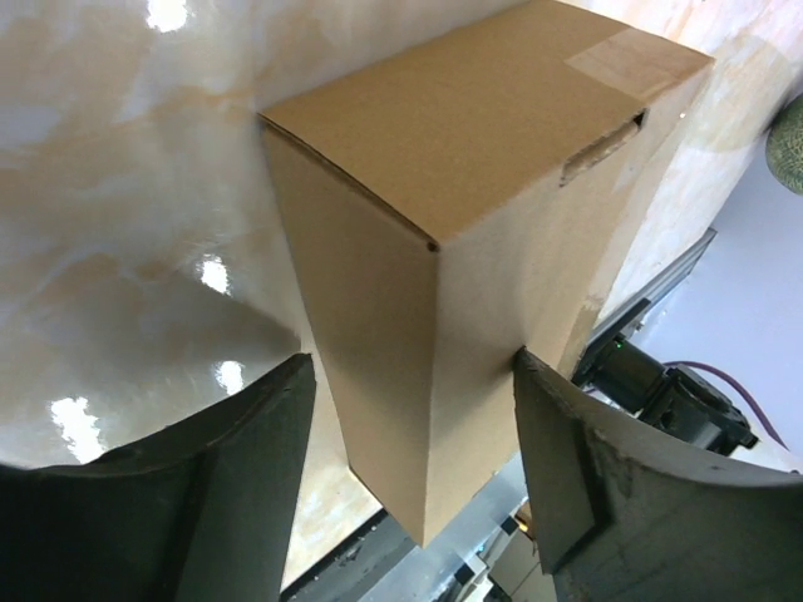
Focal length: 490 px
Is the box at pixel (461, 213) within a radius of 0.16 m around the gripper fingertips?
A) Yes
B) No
A
